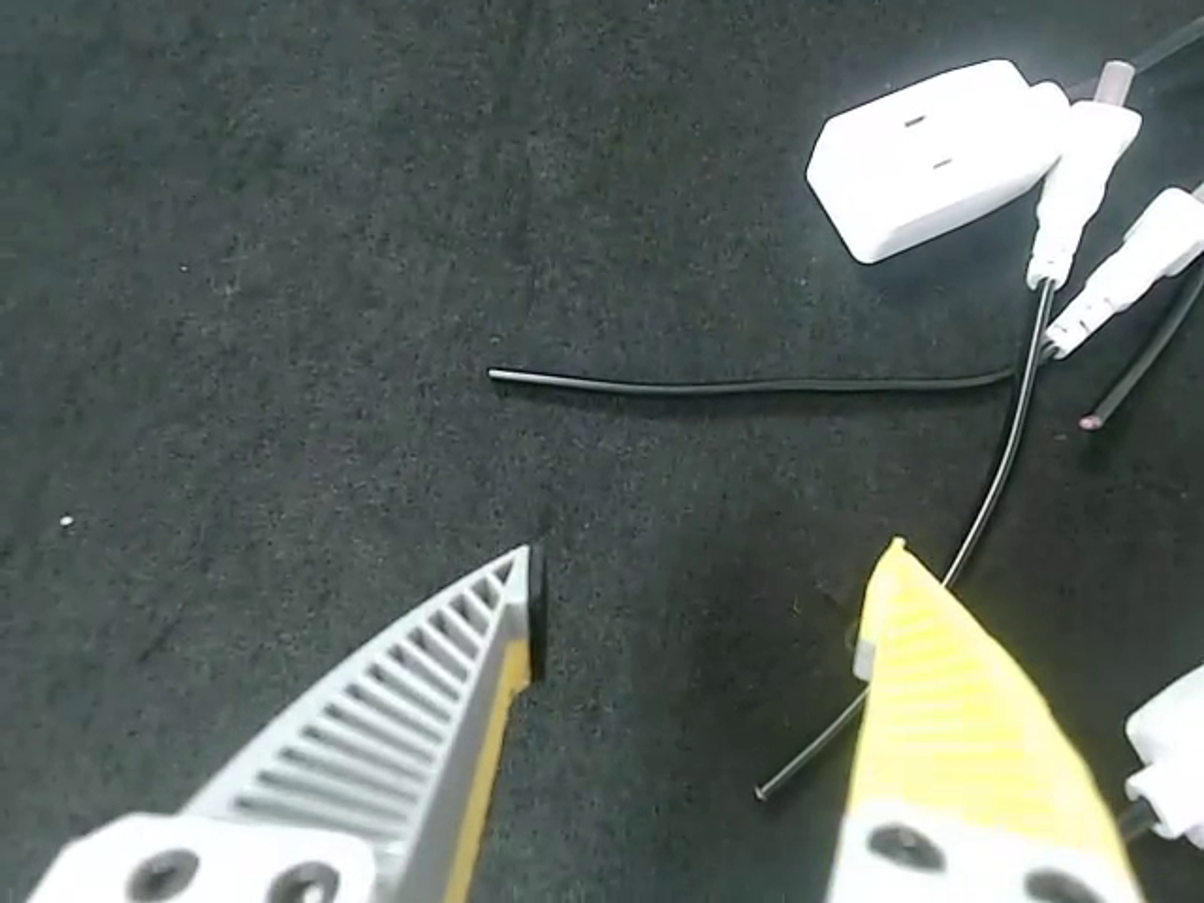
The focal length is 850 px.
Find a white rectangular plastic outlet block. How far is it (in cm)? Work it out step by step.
Location: (922, 160)
Edge pixels: (915, 86), (970, 221)
Size in pixels = sqrt((970 - 915)^2 + (221 - 86)^2) = 146 px
Physical size: about 3.3 cm
Distance = focal length * physical size / size in pixels = 850 * 3.3 / 146 = 19.2 cm
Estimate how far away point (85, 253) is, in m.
0.203
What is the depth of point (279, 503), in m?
0.186
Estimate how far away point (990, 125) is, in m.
0.186
